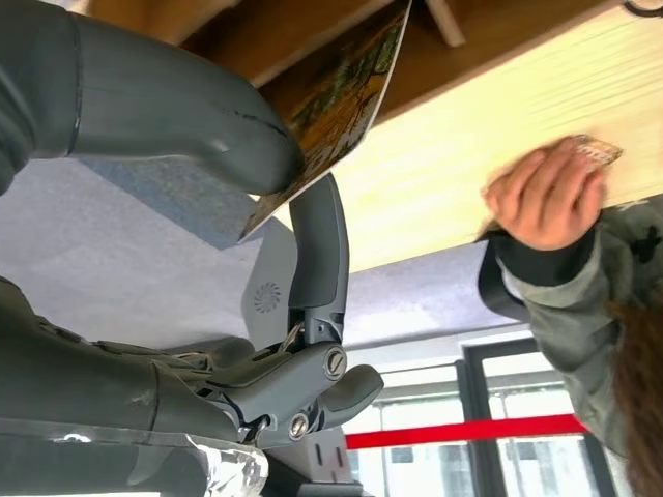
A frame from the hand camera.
Has the spot at pixel (461, 146) got more than 70 centimeters of space between it and the camera?
no

If I'm looking through this camera, how far away is the spot at pixel (588, 111)?
40.9 centimeters

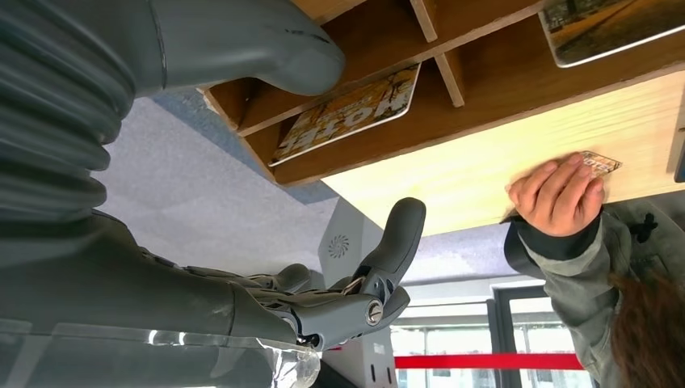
Has the spot at pixel (604, 293) got more than 25 centimeters of space between it and the camera?
yes

If I'm looking through this camera, how far away is the spot at pixel (615, 122)?
36.4 centimeters

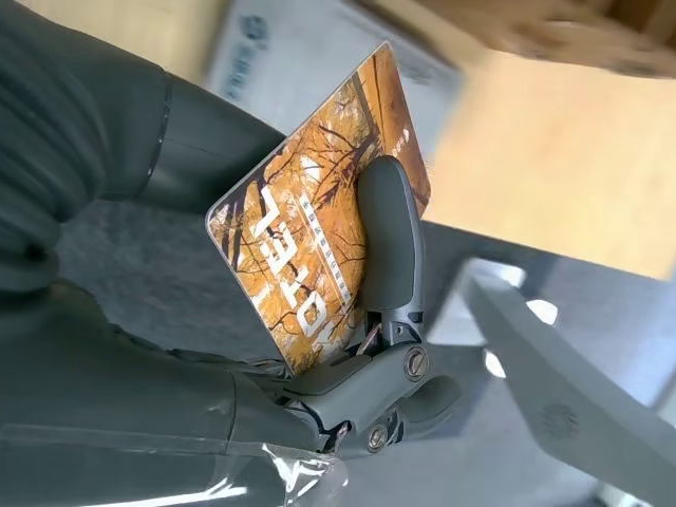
Has the spot at pixel (539, 231) got more than 50 centimeters of space between it and the camera?
no

If I'm looking through this camera, how far away is the spot at pixel (446, 170)?
34.4 centimeters

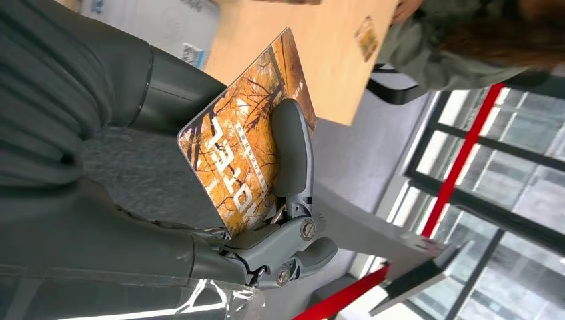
Has the spot at pixel (247, 39) got more than 100 centimeters of space between it and the camera?
no

If I'm looking through this camera, how far away is the spot at pixel (233, 17)?
40.1 centimeters

